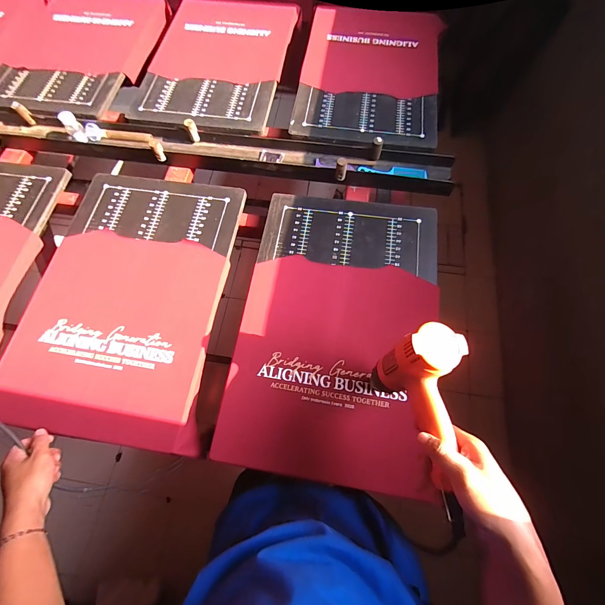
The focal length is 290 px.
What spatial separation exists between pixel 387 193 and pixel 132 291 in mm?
720

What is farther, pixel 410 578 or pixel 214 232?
pixel 214 232

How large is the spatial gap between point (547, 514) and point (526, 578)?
127.3cm

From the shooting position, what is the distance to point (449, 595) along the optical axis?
342mm

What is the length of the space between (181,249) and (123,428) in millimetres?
383

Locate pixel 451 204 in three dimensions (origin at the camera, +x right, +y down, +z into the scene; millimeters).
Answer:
(893, -586, 1743)

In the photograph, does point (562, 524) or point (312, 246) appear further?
point (562, 524)

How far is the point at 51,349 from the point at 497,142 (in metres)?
2.594

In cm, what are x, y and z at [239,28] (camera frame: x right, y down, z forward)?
(-21.5, -93.7, 100.0)

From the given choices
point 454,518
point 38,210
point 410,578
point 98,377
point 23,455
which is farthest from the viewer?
point 38,210

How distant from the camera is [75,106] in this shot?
2.904 feet

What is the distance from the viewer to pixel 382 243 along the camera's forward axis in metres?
0.672

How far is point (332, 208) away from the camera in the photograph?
721 millimetres

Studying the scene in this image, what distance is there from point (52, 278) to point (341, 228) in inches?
26.57

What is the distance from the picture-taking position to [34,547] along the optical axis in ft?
1.229

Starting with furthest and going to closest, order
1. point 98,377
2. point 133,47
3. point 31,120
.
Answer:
point 133,47 > point 31,120 > point 98,377

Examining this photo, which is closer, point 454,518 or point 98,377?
point 454,518

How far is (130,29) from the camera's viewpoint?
3.345 feet

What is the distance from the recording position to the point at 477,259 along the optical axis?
5.491ft

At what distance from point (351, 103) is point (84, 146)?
2.449 ft

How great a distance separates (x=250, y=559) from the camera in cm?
33.6

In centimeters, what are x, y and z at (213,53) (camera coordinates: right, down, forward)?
(-29.5, -82.4, 97.0)

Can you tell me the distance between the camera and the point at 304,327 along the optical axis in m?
0.613
